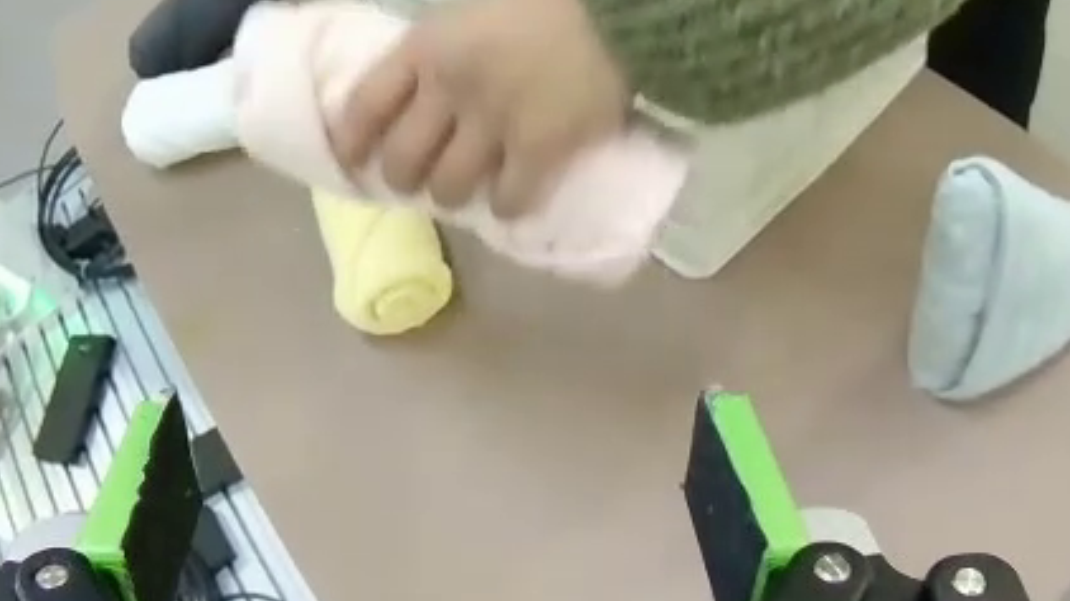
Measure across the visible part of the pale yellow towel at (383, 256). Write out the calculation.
Real span ~ 7.8 cm
Endpoints: (334, 266), (441, 245)
Span in the image = sqrt((441 - 334)**2 + (266 - 245)**2) = 109 px
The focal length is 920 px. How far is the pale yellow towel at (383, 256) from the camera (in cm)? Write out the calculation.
Depth = focal length * real span / span in the image = 920 * 7.8 / 109 = 65.8 cm
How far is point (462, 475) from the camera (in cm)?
59.4
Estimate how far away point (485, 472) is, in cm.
59.0
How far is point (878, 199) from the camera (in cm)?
60.0
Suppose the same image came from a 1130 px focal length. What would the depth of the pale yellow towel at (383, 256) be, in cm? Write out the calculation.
Depth = focal length * real span / span in the image = 1130 * 7.8 / 109 = 80.9 cm
